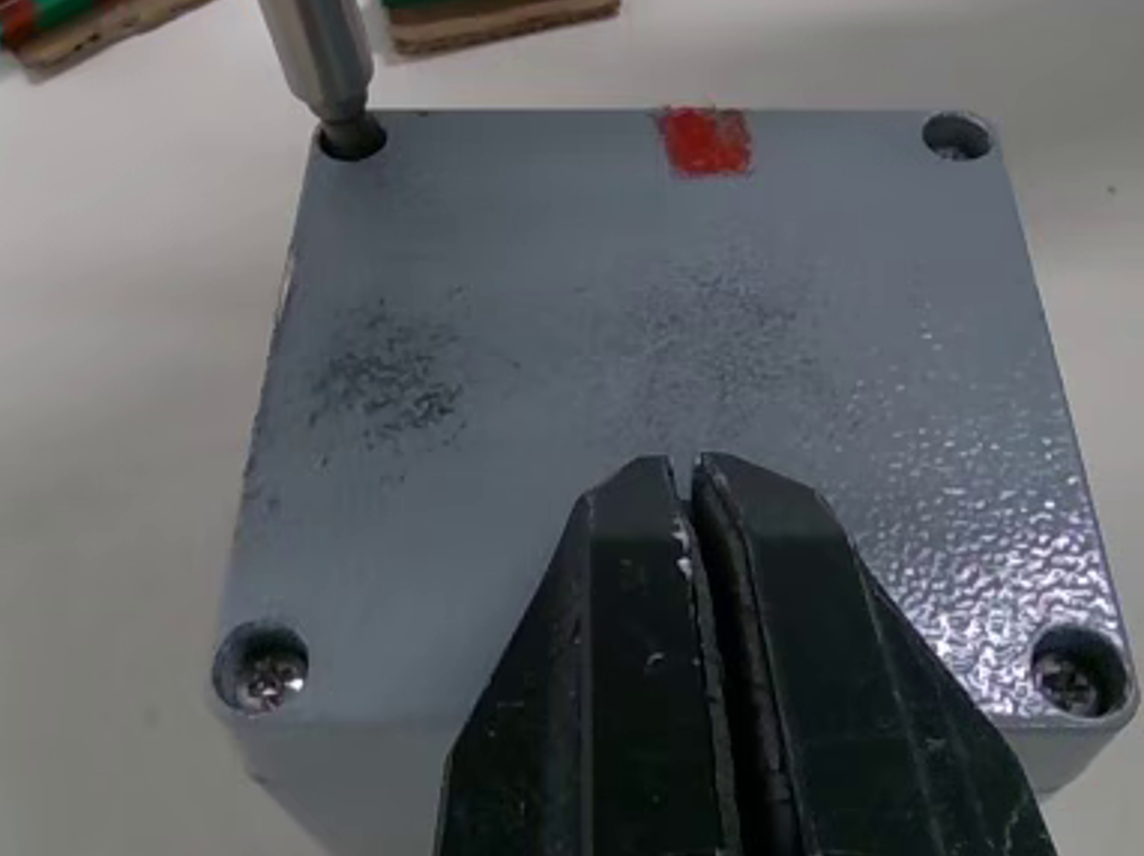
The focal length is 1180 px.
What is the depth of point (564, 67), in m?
0.206
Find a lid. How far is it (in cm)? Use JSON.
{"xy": [666, 423], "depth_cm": 10.7}
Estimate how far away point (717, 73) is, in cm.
20.5
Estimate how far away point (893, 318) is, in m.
0.114
